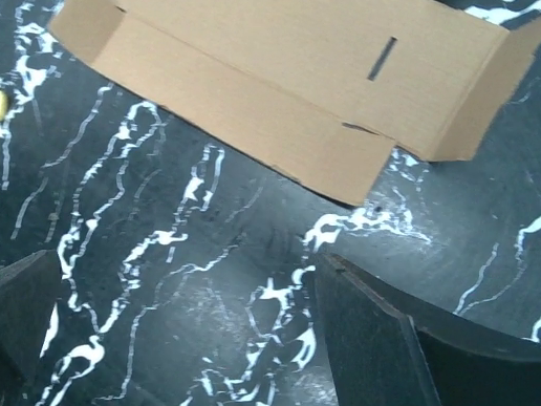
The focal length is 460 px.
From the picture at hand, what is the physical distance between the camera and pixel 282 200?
0.984ft

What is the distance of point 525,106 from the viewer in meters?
0.287

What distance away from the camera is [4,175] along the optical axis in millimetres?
324

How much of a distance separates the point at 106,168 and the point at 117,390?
0.516 feet

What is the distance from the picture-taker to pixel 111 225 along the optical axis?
312mm

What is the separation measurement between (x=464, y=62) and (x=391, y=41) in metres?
0.044

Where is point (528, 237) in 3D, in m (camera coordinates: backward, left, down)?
(-0.283, -0.147, 0.020)

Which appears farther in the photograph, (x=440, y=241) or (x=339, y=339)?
(x=440, y=241)

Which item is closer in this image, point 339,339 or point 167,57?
point 339,339

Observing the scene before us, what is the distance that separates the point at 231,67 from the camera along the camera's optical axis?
0.308 metres

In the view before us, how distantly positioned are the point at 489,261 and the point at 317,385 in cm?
12.7

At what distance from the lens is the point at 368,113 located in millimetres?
296

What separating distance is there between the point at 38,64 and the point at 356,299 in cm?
31.8

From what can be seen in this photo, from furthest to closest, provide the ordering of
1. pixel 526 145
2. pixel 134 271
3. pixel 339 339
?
pixel 134 271 > pixel 526 145 > pixel 339 339

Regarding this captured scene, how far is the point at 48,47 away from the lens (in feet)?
1.070

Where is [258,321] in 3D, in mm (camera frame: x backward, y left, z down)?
(-297, 8, 77)

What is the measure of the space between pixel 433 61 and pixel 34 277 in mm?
261

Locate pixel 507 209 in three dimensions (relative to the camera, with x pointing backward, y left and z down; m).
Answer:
(-0.285, -0.137, 0.004)

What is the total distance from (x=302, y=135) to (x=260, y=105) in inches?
1.36

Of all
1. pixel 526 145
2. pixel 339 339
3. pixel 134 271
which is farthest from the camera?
pixel 134 271

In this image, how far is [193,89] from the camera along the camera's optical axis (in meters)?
0.307

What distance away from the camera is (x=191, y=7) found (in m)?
0.314

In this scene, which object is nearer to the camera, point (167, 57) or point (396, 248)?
point (396, 248)
